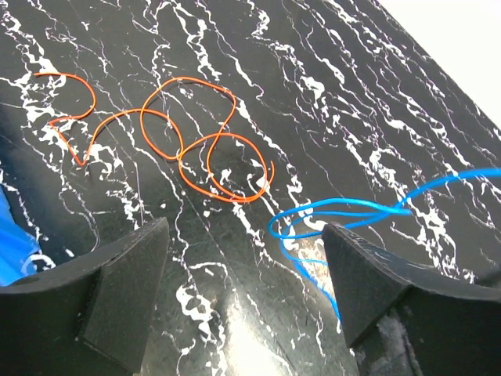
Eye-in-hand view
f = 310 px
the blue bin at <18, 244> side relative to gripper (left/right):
left
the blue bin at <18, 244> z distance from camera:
264 mm
